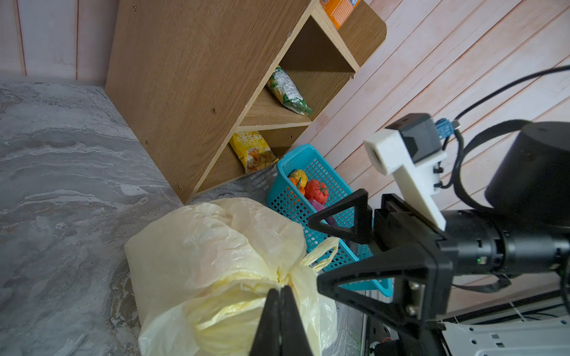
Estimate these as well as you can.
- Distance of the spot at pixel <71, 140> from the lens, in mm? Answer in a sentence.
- The spot at pixel <71, 140> is at a depth of 294 millimeters.
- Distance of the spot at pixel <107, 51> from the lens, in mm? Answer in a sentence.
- The spot at pixel <107, 51> is at a depth of 387 millimeters.
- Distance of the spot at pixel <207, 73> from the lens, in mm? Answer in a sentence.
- The spot at pixel <207, 73> is at a depth of 255 millimeters.
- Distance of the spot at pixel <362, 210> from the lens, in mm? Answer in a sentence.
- The spot at pixel <362, 210> is at a depth of 244 millimeters.
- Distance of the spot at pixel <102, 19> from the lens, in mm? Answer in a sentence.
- The spot at pixel <102, 19> is at a depth of 350 millimeters.
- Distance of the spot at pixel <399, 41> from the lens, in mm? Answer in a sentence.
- The spot at pixel <399, 41> is at a depth of 510 millimeters.
